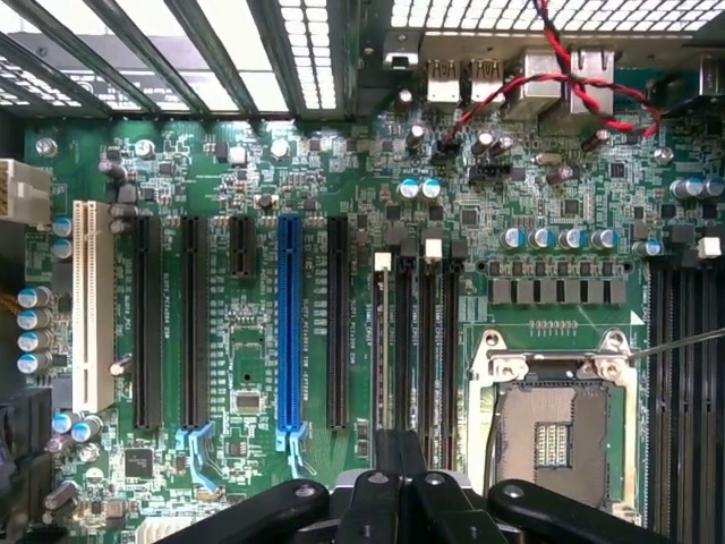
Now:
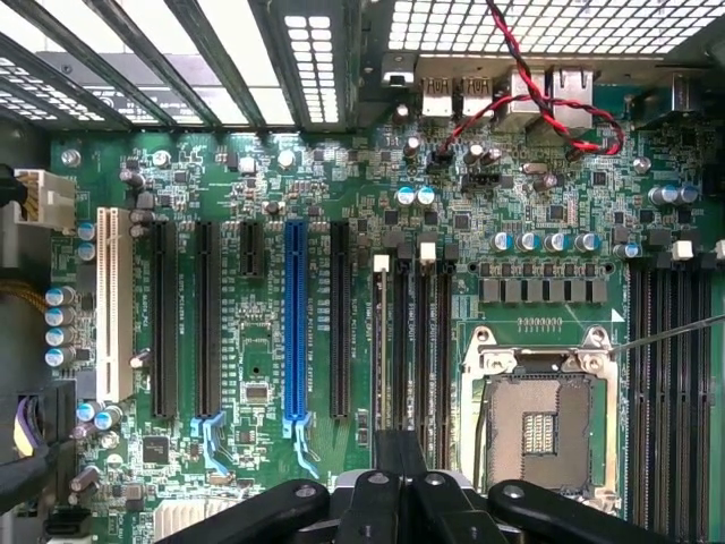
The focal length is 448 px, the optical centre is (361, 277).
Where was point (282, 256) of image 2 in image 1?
[275, 254]
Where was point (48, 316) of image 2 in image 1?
[20, 319]
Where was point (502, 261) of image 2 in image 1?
[513, 259]
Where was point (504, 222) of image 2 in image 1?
[515, 217]
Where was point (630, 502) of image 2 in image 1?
[651, 519]
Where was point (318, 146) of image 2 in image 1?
[315, 135]
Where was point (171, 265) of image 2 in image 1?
[155, 264]
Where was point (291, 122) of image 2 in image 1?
[285, 109]
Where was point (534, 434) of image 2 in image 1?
[547, 446]
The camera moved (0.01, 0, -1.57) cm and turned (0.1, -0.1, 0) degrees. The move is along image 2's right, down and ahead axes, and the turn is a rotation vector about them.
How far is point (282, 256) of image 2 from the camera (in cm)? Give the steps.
Same point in image 1: (275, 254)
Lens distortion: small
Without the rotation = (275, 254) rotated by (-0.1, 0.1, 0) degrees = (276, 255)
Disparity in x = 276 - 282 = -6 px, too small to triangulate
Depth ≈ 21.0 cm
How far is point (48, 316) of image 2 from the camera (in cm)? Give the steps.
Same point in image 1: (20, 319)
Lens distortion: small
Without the rotation = (20, 319) rotated by (-0.1, 0.1, 0) degrees = (21, 320)
Disparity in x = 21 - 48 = -27 px
Pixels from centre = 21 - 361 = -340 px
Depth = (focal length × move right - pixels from centre × move ahead) / disparity = (448 × 0.01 - (-340) × (-1.57)) / (-27) = (4.48 - 533.8) / (-27) = -529.32 / (-27) = 19.6 cm
